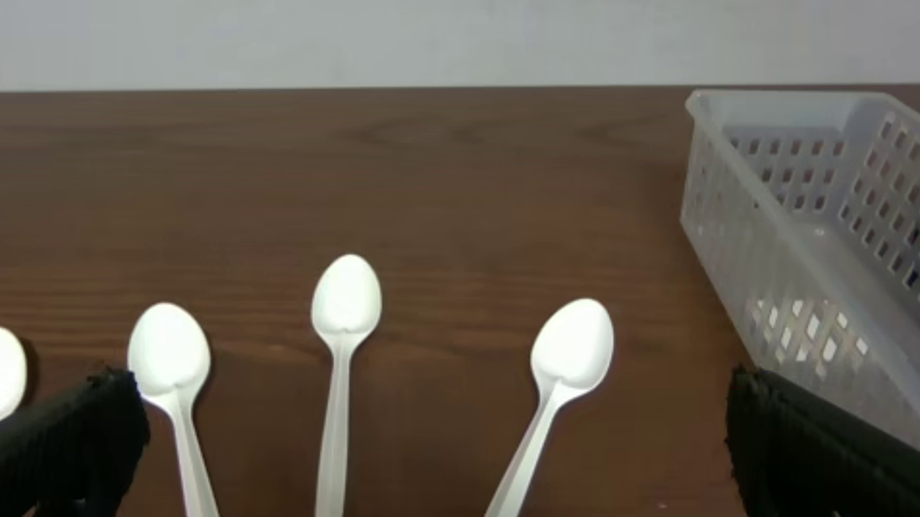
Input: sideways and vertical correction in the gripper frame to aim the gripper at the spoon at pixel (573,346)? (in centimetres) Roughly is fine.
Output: Right 7 centimetres and down 14 centimetres
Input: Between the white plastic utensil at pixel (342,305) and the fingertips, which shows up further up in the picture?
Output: The white plastic utensil at pixel (342,305)
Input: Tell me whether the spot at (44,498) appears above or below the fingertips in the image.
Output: Below
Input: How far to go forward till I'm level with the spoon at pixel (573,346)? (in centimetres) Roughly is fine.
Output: Around 18 centimetres
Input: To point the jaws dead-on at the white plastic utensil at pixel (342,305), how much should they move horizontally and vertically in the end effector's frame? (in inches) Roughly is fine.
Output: Left 2 inches and down 5 inches
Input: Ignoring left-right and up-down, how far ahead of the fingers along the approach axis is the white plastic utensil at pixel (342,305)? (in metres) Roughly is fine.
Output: Around 0.20 metres
